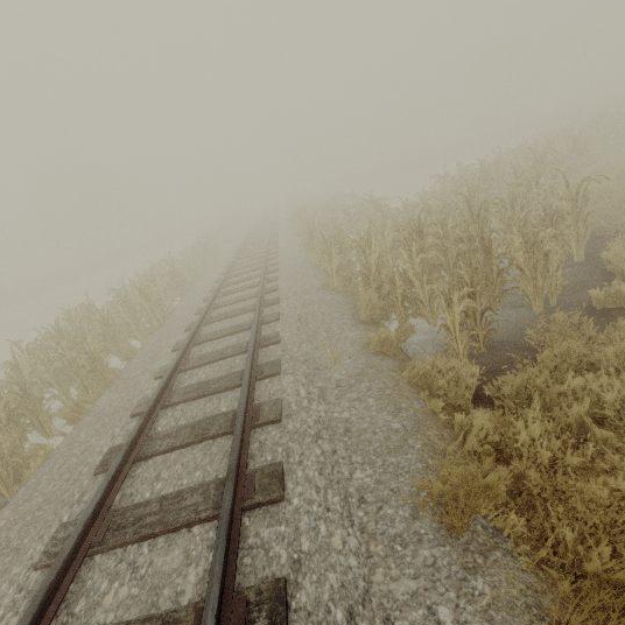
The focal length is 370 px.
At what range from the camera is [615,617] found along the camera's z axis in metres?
2.28

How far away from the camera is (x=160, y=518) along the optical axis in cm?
364

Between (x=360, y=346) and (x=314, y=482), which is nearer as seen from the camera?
(x=314, y=482)

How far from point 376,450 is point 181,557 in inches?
81.7

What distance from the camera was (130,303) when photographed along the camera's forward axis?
461 inches

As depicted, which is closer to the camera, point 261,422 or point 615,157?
point 261,422

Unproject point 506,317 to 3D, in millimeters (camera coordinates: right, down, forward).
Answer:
(3544, 88, 7005)

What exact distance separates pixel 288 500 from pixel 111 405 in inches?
192

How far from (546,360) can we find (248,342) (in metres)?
4.84

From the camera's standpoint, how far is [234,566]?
116 inches

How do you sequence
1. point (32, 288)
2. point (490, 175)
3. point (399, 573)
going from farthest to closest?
point (32, 288) → point (490, 175) → point (399, 573)

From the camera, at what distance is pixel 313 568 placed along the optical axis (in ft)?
9.41

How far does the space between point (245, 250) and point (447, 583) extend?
60.1ft

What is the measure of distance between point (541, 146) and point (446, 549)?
18976 millimetres

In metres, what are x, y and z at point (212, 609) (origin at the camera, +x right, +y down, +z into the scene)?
(-0.67, 1.99, 2.53)

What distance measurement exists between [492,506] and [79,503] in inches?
173

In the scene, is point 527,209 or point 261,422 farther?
point 527,209

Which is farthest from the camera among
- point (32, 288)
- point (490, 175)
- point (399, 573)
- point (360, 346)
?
point (32, 288)

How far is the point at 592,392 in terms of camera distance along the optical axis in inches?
166

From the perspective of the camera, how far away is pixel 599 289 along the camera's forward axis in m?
6.97

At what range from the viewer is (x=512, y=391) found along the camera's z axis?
4.43 meters
